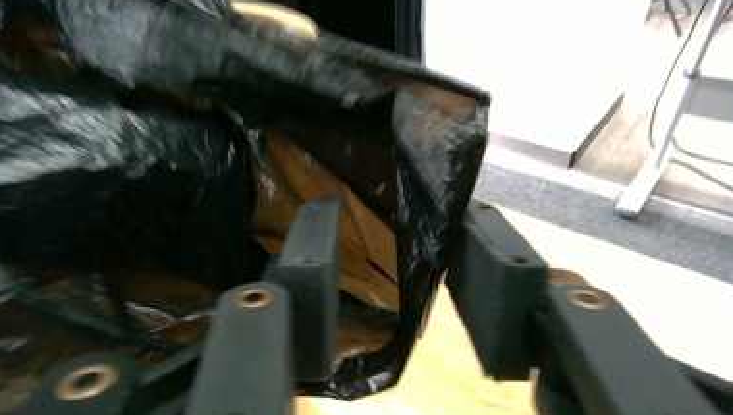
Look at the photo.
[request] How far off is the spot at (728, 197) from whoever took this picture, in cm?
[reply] Approximately 150.5 cm.
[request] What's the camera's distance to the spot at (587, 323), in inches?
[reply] Close to 2.4 in.
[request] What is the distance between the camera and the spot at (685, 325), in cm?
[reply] Around 34.9 cm.
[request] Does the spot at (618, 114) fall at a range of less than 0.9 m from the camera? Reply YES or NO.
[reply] NO.
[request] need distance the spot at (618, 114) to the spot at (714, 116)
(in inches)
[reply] It comes to 24.5 in.
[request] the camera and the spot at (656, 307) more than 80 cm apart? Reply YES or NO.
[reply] NO.
